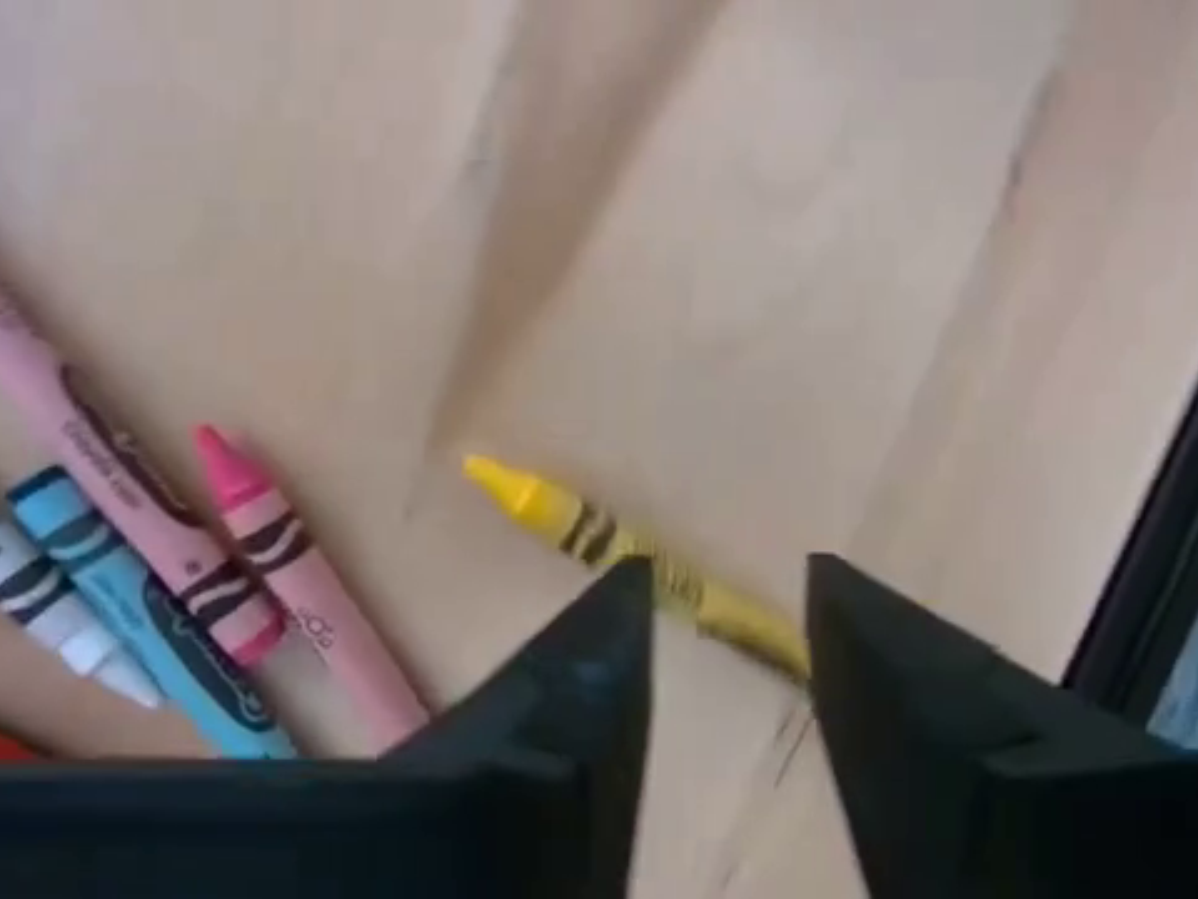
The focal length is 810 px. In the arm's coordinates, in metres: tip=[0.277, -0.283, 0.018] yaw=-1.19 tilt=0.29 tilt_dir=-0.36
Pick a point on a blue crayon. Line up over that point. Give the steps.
Blue crayon: at (76, 535)
Spot straight below the gripper: (685, 543)
Gap right in the image ≈ -0.091 m
Gap up in the image ≈ 0.007 m
Image right, in the arm's axes = (cos(yaw), sin(yaw)) = (cos(-1.19), sin(-1.19)) = (0.372, -0.928)
Image up, in the arm's axes = (-sin(yaw), cos(yaw)) = (0.928, 0.372)
Move = gap right × image right + gap up × image up = -0.091 × (0.372, -0.928) + 0.007 × (0.928, 0.372) = (-0.027, 0.087) m
New position = tip + move = (0.277, -0.283) + (-0.027, 0.087) = (0.250, -0.196) m
Length of the move = √((-0.027)² + 0.087²) = 0.091 m
Lined up already (within 0.02 m)? 0.091 ≥ 0.02, so no
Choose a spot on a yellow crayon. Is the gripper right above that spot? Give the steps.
Yellow crayon: at (737, 620)
Spot straight below the gripper: (685, 543)
Gap right in the image ≈ 0.009 m
Gap up in the image ≈ -0.014 m
Image right, in the arm's axes = (cos(yaw), sin(yaw)) = (cos(-1.19), sin(-1.19)) = (0.372, -0.928)
Image up, in the arm's axes = (-sin(yaw), cos(yaw)) = (0.928, 0.372)
Move = gap right × image right + gap up × image up = 0.009 × (0.372, -0.928) + (-0.014) × (0.928, 0.372) = (-0.010, -0.014) m
New position = tip + move = (0.277, -0.283) + (-0.010, -0.014) = (0.267, -0.297) m
Length of the move = √((-0.010)² + (-0.014)²) = 0.017 m
Lined up (within 0.02 m)? 0.017 < 0.02, so yes
